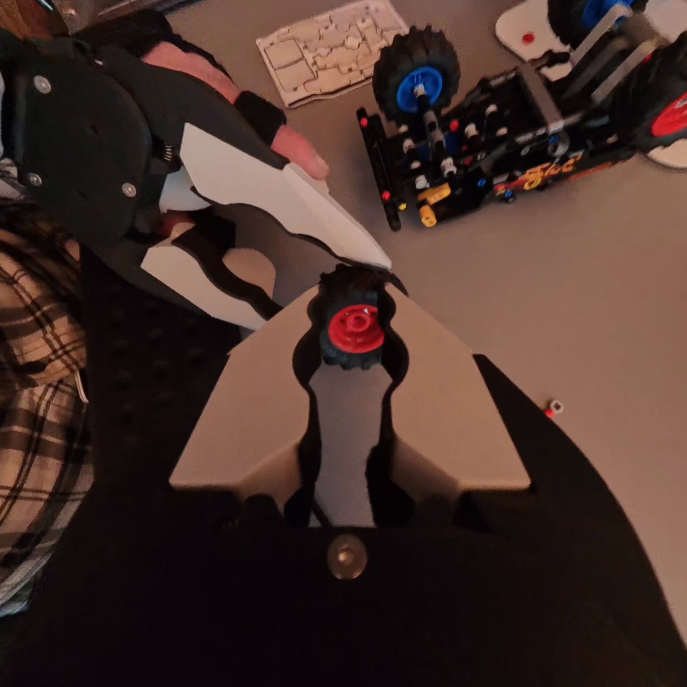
Prompt: Range to the surface at 317,490? Round it.
Response: Approx. 21 cm.

Prompt: Tell me the distance from the viewpoint to the surface at 318,482. Round it.
Response: Approx. 22 cm.

Prompt: Would you say the surface at 459,135 is behind the surface at 51,652, depth-wise, from the camera's view? True or false?
Response: True.

Prompt: how far away is the surface at 80,520 from the camera in this shot
Round it.
Response: Approx. 6 cm.

Prompt: Which of the surface at 300,415 and the surface at 282,277 is at the front, depth-wise?
Response: The surface at 300,415.

Prompt: Not the pixel distance, the real one: how far is the surface at 317,490 from the surface at 300,415? Round it.
Response: Approx. 16 cm.

